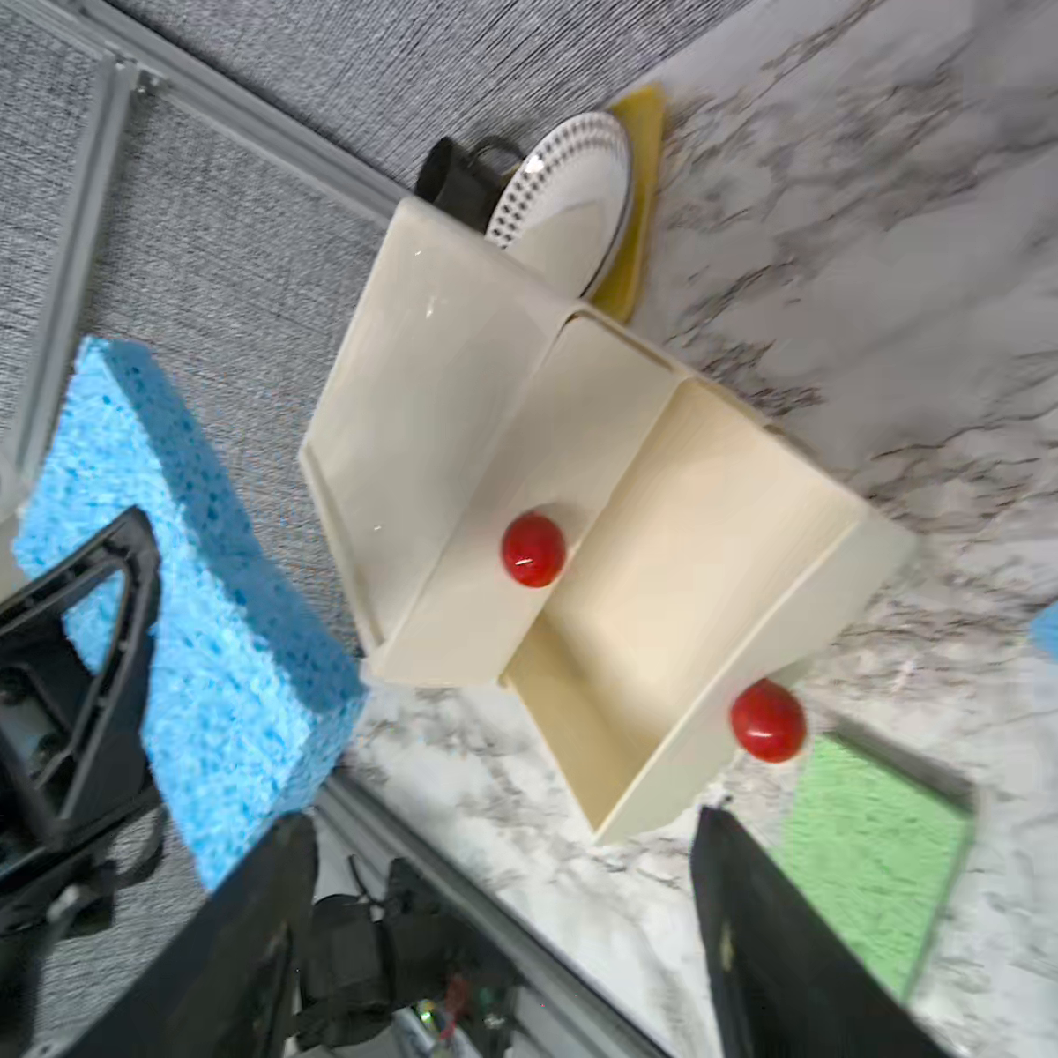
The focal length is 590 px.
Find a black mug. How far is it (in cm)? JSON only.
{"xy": [458, 185], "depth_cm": 62.5}
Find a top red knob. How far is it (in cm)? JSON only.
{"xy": [534, 545], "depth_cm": 26.0}
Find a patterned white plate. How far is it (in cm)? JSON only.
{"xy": [557, 222], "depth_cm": 59.9}
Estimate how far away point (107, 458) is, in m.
0.15
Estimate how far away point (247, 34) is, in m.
0.64
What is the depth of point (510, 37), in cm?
55.8
